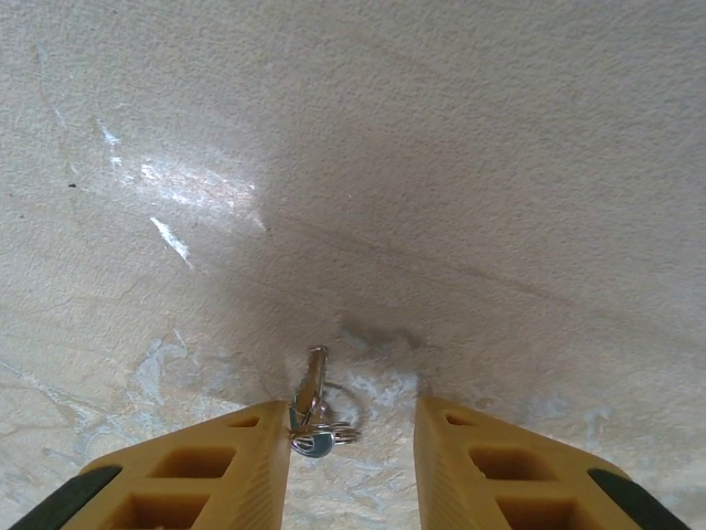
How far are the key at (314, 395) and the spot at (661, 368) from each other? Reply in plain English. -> Roughly 6.8 centimeters.
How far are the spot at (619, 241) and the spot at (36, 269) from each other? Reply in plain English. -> Roughly 10.9 centimeters.
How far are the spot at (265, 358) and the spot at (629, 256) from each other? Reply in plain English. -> Roughly 7.0 centimeters.
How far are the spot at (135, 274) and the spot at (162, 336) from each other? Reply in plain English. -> Roughly 1.5 centimeters.
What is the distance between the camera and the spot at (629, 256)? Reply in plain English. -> Approximately 7.1 centimeters.
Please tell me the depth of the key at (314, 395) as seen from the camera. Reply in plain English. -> Looks like 9.4 centimeters.
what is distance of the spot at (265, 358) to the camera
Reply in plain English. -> 9.2 centimeters, roughly.
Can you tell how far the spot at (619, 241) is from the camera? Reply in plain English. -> Roughly 7.0 centimeters from the viewpoint.
